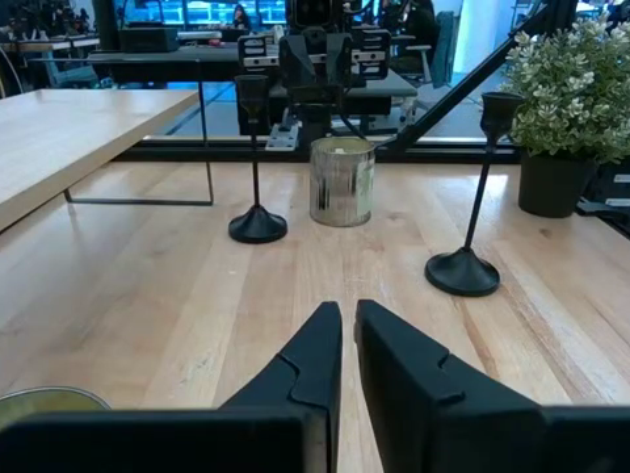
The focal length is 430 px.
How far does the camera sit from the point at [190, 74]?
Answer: 100.6 cm.
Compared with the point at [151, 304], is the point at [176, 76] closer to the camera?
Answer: No.
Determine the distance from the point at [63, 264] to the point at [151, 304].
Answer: 13.0 cm.
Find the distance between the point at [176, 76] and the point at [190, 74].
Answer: 3.7 cm.
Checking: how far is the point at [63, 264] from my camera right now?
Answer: 42.2 cm.
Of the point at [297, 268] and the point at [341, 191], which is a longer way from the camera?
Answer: The point at [341, 191].
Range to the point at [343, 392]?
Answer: 28.1 cm.
